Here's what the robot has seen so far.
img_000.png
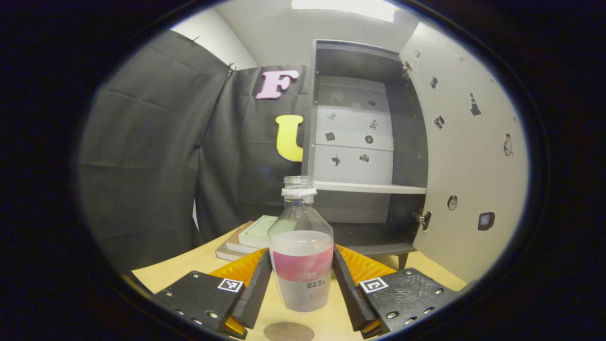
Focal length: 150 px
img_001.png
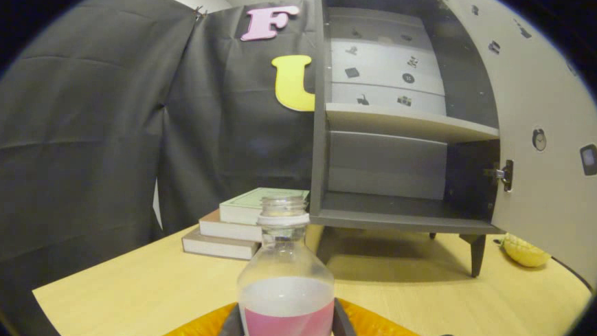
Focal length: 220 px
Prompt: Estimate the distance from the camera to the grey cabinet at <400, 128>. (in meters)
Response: 0.449

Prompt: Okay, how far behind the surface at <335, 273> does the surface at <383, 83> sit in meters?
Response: 0.234

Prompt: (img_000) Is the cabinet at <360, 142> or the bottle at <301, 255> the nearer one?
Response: bottle

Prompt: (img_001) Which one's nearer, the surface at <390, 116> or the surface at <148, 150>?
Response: surface at <390, 116>

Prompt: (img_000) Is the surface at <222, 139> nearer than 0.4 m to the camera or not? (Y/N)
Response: N.

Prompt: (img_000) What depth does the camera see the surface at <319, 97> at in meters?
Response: 0.683

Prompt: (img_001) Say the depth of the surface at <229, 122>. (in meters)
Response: 0.911

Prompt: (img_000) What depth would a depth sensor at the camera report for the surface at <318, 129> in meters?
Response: 0.672

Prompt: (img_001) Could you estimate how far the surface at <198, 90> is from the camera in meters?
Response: 0.912

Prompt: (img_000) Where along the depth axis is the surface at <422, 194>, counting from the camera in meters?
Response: 0.340

